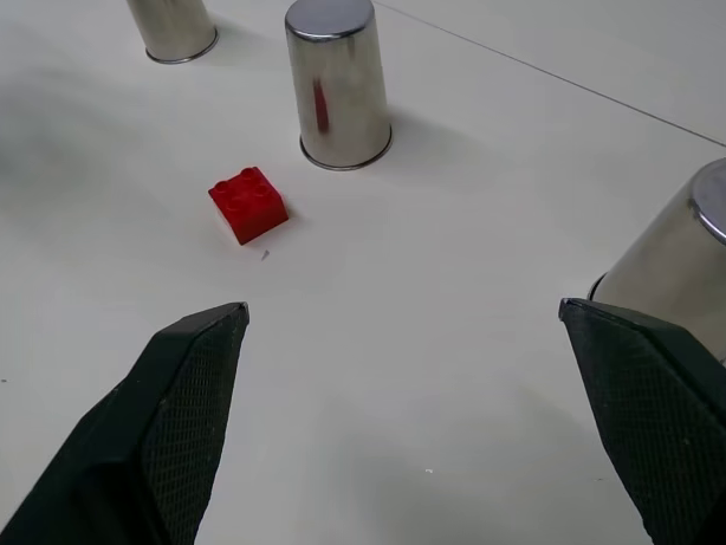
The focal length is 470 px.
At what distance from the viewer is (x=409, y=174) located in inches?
10.76

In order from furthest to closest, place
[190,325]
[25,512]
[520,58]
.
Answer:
1. [520,58]
2. [190,325]
3. [25,512]

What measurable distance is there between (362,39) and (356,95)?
28 mm

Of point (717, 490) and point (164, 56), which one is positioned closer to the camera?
point (717, 490)

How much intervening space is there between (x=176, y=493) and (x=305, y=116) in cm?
22.7

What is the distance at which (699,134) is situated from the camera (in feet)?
0.903

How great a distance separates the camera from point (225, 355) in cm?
8.8

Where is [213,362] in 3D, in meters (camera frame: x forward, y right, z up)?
(0.080, -0.026, -0.016)

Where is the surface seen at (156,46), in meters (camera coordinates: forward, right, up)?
(0.341, -0.153, 0.168)

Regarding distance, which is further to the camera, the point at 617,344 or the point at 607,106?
the point at 607,106

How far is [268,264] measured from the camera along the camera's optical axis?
0.243 m

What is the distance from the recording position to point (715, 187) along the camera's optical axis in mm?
156

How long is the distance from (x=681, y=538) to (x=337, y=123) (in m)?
0.233

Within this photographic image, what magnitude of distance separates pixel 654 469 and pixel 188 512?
7.0cm

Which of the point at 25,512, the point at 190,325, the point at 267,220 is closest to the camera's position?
the point at 25,512

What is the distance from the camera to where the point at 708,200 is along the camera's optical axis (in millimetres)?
154

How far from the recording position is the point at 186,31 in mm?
340

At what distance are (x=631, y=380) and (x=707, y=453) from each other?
1.7 centimetres

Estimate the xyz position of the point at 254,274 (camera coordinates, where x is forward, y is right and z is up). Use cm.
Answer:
(23.9, -5.5, -0.1)

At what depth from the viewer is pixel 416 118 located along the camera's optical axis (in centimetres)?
29.8

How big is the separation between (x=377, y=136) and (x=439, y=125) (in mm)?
45

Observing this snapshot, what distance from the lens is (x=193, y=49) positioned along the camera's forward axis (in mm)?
349

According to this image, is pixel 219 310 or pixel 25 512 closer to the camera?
pixel 25 512
